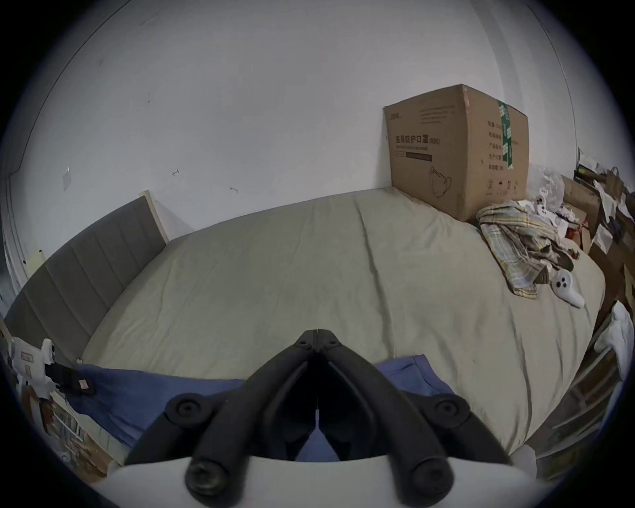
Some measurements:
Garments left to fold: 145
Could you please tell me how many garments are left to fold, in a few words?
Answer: 145 garments left
Please report the distance between the lens and the cardboard box at pixel (456, 152). Give it in meters. Number only.
Answer: 0.475
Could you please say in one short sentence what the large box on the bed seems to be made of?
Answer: It seems to be made of cardboard.
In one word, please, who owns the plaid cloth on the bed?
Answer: Unknown
What distance is the spot at (289, 98) from the camera at in meters? Number only.
Answer: 0.752
So how far away from us is the spot at (239, 194) in this picture in meters? Number only.
Answer: 0.973
What depth would a depth sensor at the camera report for the spot at (406, 170) in meters? Number only.
Answer: 0.842
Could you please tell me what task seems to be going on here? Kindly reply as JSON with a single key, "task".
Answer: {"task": "handling a blue cloth at the edge of a bed"}
